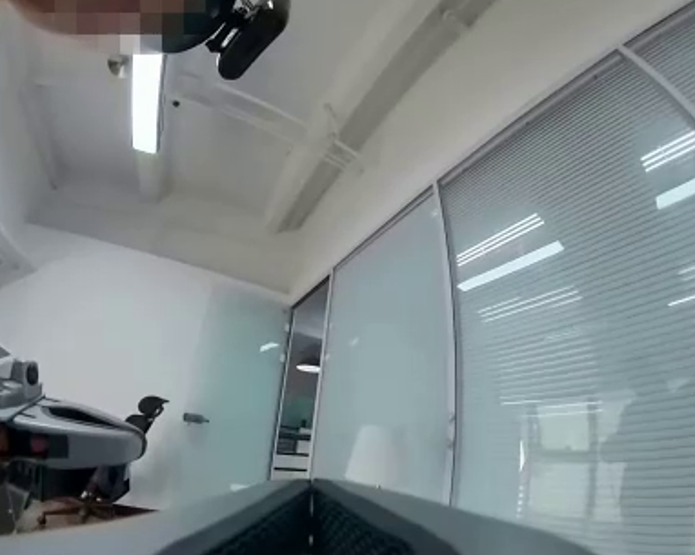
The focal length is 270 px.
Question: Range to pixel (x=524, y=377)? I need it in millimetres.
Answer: It's roughly 623mm from the lens.

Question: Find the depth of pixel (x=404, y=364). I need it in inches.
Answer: The camera is 40.1in from pixel (x=404, y=364).

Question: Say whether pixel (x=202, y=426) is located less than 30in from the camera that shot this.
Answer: Nope.

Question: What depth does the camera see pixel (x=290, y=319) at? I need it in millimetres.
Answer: Depth: 2334mm.

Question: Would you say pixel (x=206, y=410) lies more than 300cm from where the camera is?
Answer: Nope.

